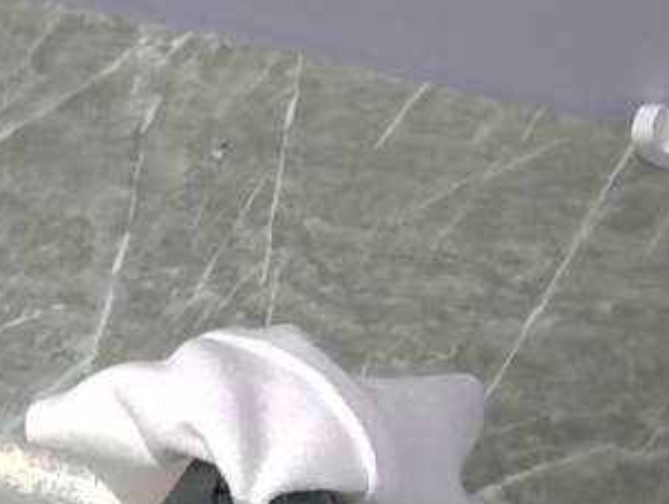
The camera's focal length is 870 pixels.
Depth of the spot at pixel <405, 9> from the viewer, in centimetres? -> 58.0 cm
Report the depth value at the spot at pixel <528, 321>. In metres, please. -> 0.553 m
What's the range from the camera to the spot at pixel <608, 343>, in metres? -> 0.545 m
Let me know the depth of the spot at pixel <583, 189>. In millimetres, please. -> 591 mm
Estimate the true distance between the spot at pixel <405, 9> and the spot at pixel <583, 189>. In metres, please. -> 0.165 m
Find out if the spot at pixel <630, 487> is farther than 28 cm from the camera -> yes
